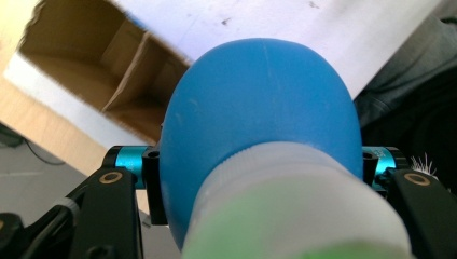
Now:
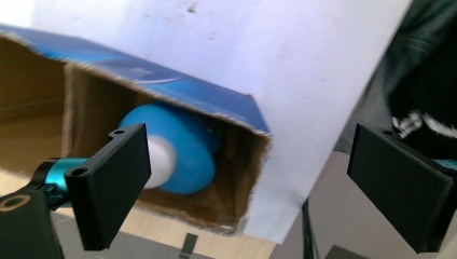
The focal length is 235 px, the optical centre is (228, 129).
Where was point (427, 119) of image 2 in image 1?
hidden
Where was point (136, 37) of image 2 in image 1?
[175, 27]
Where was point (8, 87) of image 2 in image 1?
[73, 32]
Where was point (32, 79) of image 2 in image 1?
[89, 32]
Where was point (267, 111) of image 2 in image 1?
hidden
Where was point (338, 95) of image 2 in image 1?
hidden
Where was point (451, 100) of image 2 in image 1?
hidden
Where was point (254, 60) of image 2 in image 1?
hidden
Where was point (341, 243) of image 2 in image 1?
out of view
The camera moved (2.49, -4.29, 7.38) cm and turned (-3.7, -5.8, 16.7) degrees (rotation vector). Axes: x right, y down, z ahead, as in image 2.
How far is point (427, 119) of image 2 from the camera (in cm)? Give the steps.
Match in image 1: hidden, so can't triangulate
Depth: about 41.3 cm
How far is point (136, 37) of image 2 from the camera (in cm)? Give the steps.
Match in image 1: (175, 27)
Lens distortion: small
With the camera's turn undone = (175, 27) rotated by (3.7, 5.8, -16.7) degrees = (169, 28)
Shift in x = 169 - 136 = 33 px
Pixels from centre = 169 - 228 = -59 px
Depth = (focal length * move right - pixels from centre * move ahead) / shift = (235 * 2.49 - (-59) * 7.38) / 33 = (585.15 - (-435.42)) / 33 = 1020.57 / 33 = 30.9 cm
